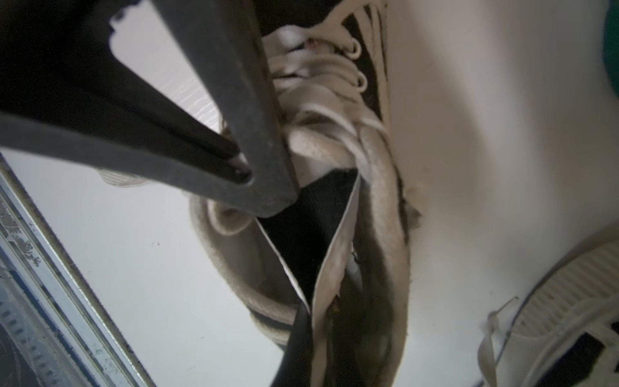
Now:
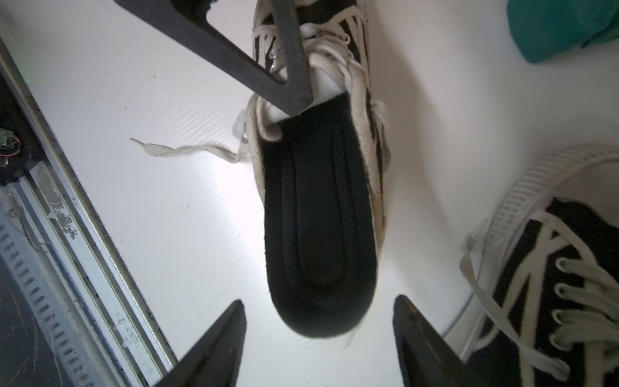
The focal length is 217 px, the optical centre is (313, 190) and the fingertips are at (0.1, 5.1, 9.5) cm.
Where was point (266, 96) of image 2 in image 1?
[217, 199]
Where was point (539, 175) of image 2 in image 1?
[607, 270]
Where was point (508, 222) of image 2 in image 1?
[551, 319]
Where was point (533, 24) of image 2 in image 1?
out of view
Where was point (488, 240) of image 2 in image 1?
[517, 326]
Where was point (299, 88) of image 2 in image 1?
[272, 186]
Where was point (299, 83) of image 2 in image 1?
[272, 180]
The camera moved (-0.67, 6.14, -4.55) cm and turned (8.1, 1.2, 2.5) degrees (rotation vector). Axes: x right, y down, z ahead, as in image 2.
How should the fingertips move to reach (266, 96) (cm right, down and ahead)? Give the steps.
In image 1: (217, 199)
Lens distortion: small
Without the rotation = (217, 199) rotated by (-8.1, -1.2, -2.5) degrees = (211, 235)
Disparity in y = 235 − 96 = 139 px
Pixels from centre = 235 − 190 = 45 px
Depth = (focal length × move down − pixels from centre × move ahead) / disparity = (217 × 6.14 − 45 × (-4.55)) / 139 = (1332.38 − (-204.75)) / 139 = 1537.13 / 139 = 11.1 cm
Right of the camera ≈ -2.4 cm
Down from the camera ≈ -4.5 cm
From the fingertips = (right, down, depth) − fingertips = (-2.4, -4.5, 11.1) − (0.1, 5.1, 9.5) = (-2.5, -9.6, 1.6) cm
If I closed now, would that point be between the fingertips? no
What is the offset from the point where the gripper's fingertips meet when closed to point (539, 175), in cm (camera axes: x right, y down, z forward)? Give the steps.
In image 1: (607, 270)
Lens distortion: small
Without the rotation = (607, 270) rotated by (-8.1, -1.2, -2.5) degrees = (615, 290)
Disparity in y = 290 − 175 = 115 px
Pixels from centre = 290 − 190 = 100 px
Depth = (focal length × move down − pixels from centre × move ahead) / disparity = (217 × 6.14 − 100 × (-4.55)) / 115 = (1332.38 − (-455)) / 115 = 1787.38 / 115 = 15.5 cm
Right of the camera ≈ 16.2 cm
Down from the camera ≈ -0.9 cm
From the fingertips = (right, down, depth) − fingertips = (16.2, -0.9, 15.5) − (0.1, 5.1, 9.5) = (16.1, -6.0, 6.0) cm
If I closed now, would that point be between the fingertips? no
